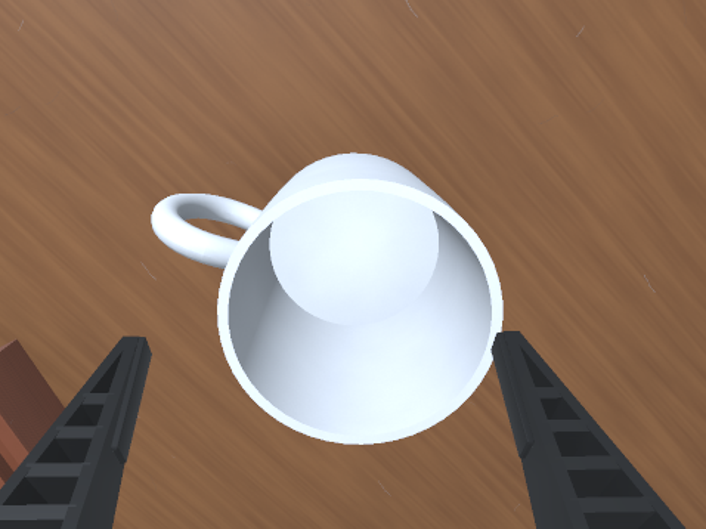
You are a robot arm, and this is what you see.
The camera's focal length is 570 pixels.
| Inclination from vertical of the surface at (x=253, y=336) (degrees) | 1 |
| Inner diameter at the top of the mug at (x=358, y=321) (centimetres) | 8 |
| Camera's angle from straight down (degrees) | 17 |
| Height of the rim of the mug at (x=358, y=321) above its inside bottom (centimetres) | 8 |
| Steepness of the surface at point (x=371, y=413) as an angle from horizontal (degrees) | 89 |
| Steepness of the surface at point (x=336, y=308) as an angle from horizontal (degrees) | 0 |
